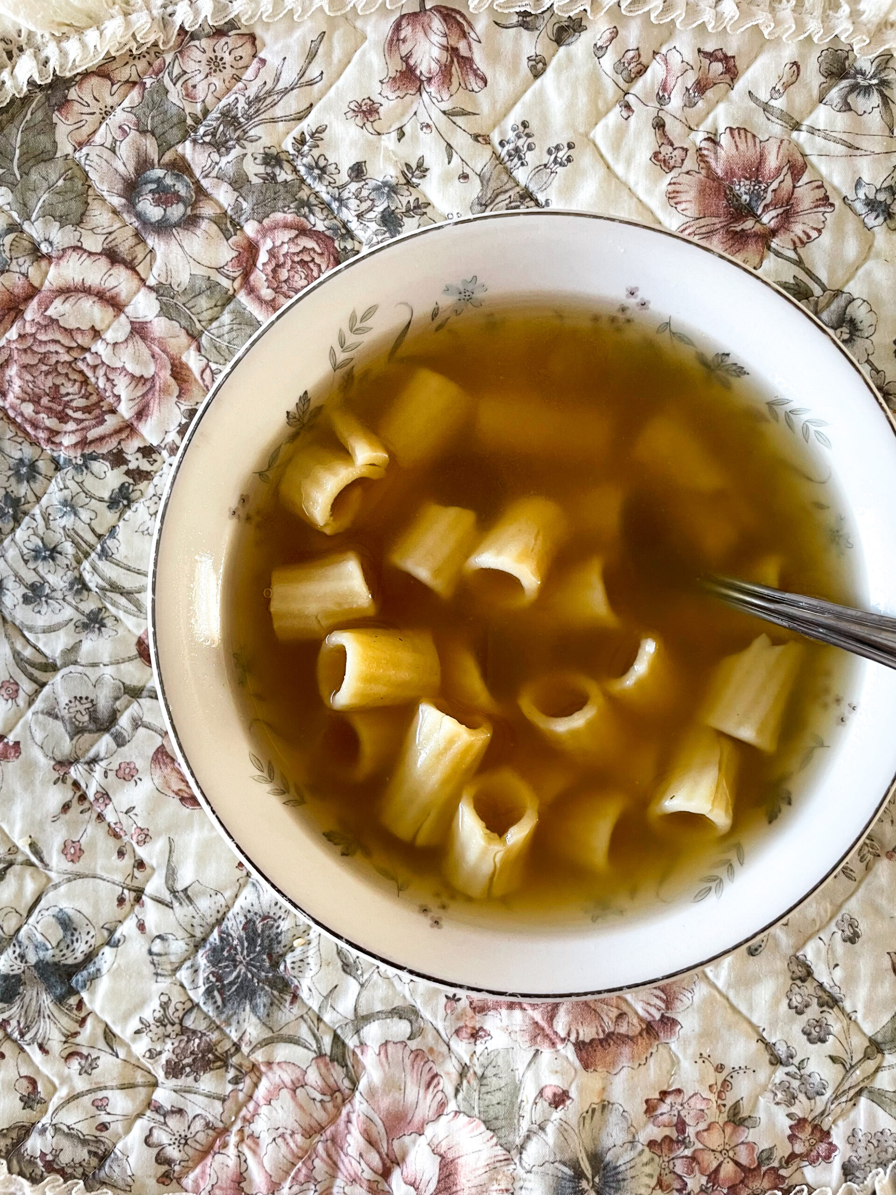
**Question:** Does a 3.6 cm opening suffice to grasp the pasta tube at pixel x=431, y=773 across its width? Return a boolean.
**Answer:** true

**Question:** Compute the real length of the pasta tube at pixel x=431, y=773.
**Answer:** 3.0 cm

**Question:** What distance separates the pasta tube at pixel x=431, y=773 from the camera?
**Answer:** 30.3 cm

